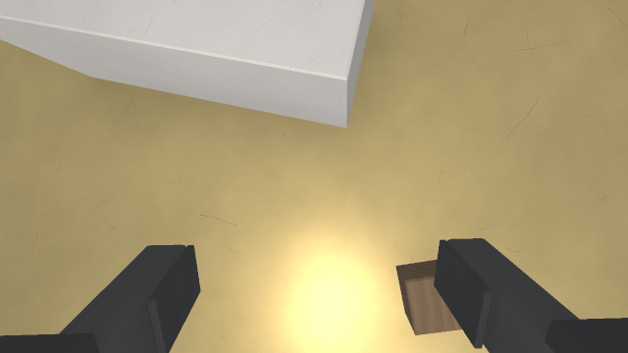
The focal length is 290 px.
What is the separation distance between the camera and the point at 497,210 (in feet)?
0.56

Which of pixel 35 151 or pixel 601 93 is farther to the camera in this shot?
pixel 35 151

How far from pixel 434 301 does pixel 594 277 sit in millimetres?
101

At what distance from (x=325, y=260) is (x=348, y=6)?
0.14m

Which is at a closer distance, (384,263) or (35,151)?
(384,263)

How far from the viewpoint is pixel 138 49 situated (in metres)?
0.11

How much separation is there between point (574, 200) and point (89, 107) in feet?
1.04

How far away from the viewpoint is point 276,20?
0.10 m

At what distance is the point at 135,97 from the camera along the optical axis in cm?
19.9

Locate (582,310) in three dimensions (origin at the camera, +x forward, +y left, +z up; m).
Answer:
(0.166, -0.154, -0.077)

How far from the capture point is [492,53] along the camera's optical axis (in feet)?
0.57

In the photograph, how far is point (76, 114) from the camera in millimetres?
204

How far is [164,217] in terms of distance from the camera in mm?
195

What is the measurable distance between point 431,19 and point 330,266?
0.17 metres

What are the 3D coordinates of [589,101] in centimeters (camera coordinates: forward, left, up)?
(16.8, -16.0, 4.4)

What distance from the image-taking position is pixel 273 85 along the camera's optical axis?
0.12 metres

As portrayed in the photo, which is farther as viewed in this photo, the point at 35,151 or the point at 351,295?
the point at 35,151
